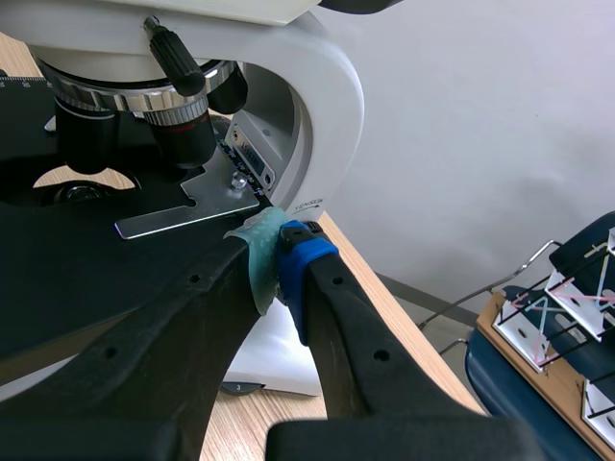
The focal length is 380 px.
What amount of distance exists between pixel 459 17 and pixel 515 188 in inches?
21.76

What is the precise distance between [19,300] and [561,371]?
127.3cm

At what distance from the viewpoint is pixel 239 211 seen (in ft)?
0.65

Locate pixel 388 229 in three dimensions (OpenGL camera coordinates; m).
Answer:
(0.262, -0.002, -1.318)

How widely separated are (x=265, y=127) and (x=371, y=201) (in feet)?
3.38

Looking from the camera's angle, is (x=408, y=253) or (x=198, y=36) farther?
(x=408, y=253)

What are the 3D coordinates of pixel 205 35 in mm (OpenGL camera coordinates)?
(-35, 63, -121)

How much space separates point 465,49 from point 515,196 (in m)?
0.51

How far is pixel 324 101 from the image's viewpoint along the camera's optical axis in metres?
0.17

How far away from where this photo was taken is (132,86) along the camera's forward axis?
0.13 m

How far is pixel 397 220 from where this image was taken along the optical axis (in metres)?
1.28

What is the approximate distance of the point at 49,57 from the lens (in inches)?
4.57

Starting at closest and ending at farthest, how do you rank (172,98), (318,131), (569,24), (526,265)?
(172,98), (318,131), (569,24), (526,265)

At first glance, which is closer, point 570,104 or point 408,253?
point 570,104

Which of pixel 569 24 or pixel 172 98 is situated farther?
pixel 569 24

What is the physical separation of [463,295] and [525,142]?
28.57 inches

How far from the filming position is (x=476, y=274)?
1437 mm

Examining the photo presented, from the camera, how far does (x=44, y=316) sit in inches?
4.96

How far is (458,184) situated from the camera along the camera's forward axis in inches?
45.41

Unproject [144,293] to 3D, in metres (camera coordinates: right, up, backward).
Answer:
(-0.066, -0.025, -0.146)

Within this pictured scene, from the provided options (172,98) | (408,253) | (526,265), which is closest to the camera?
(172,98)

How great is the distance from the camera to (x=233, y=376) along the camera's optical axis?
293 mm

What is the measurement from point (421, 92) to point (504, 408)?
0.81 metres
